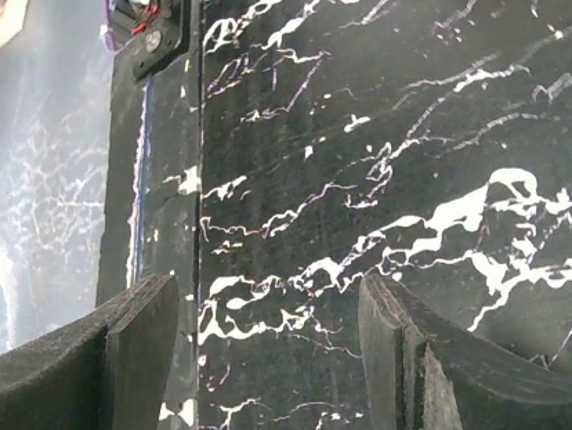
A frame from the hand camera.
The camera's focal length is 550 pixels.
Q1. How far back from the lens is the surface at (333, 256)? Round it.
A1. 11 inches

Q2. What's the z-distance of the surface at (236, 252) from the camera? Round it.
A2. 13 inches

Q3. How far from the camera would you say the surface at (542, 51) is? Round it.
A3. 9 inches

